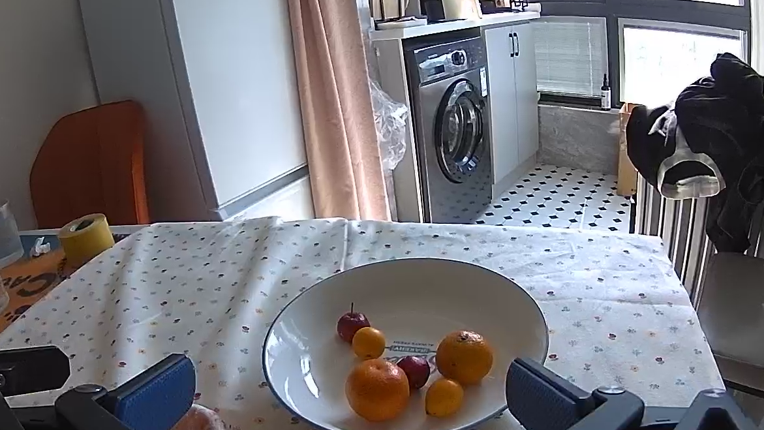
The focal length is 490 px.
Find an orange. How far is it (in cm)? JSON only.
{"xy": [375, 387], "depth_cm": 30.4}
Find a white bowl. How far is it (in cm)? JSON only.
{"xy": [415, 301], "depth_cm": 42.1}
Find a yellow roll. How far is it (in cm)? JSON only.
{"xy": [85, 237], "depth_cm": 62.6}
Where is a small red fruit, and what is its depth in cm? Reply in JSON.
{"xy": [415, 366], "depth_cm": 33.2}
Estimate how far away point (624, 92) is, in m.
2.37
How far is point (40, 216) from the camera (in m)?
1.27
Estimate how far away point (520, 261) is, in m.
0.48
